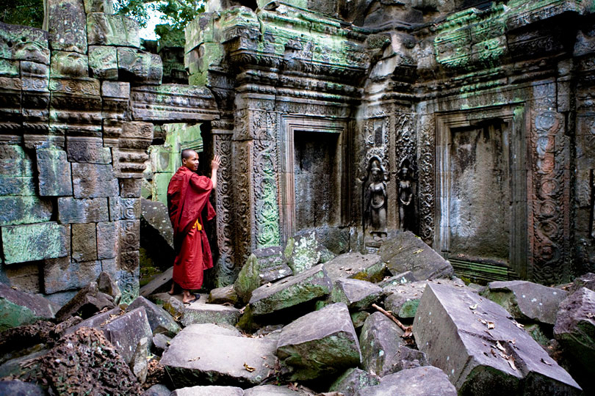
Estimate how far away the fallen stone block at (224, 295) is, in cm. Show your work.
Edge pixels: (207, 297), (237, 297)
Real size ≈ 37.0 cm
Size in the image = 237 - 207 = 30 px
Focal length ≈ 450 px
Distance = focal length * real size / size in the image = 450 * 37.0 / 30 = 555.0 cm
